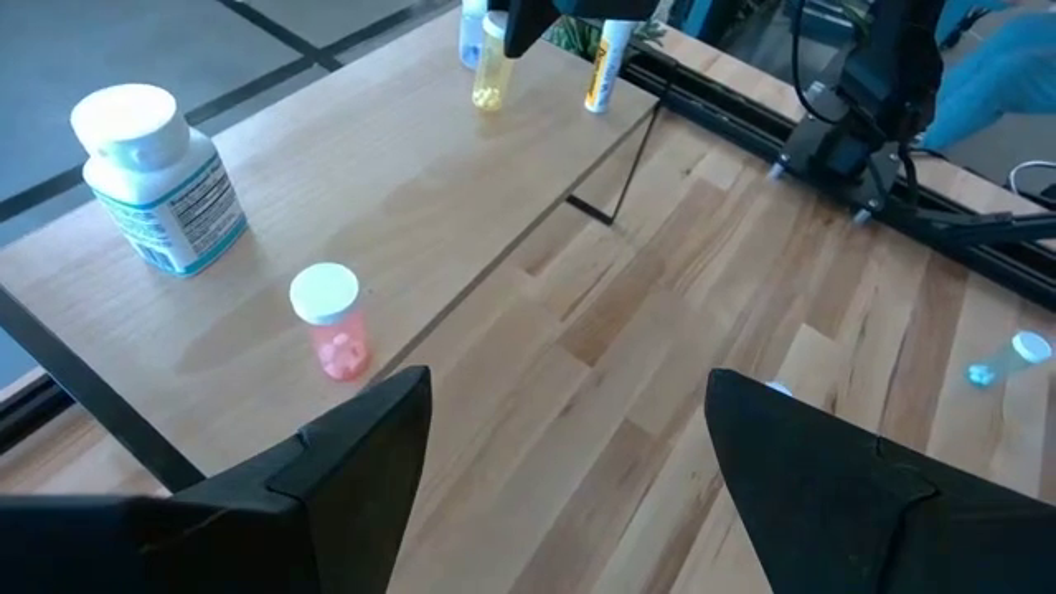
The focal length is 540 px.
- Before I do anything, I need to know how wide the large white labelled bottle at x=155, y=175 is. Answer in cm. Format: JSON
- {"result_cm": 5.3}
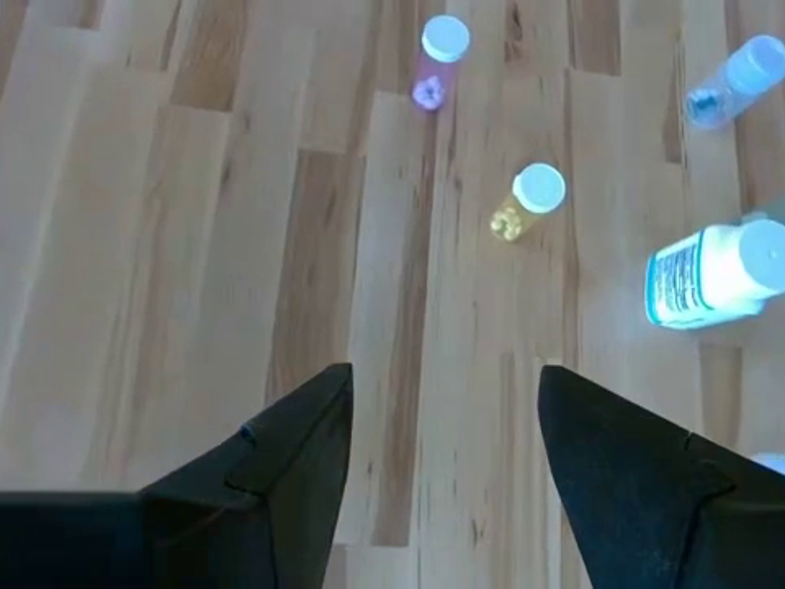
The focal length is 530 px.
- Before I do anything, I need to know how wide the small white-capped bottle at x=754, y=71 is. Answer in cm. Format: JSON
- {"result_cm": 3.1}
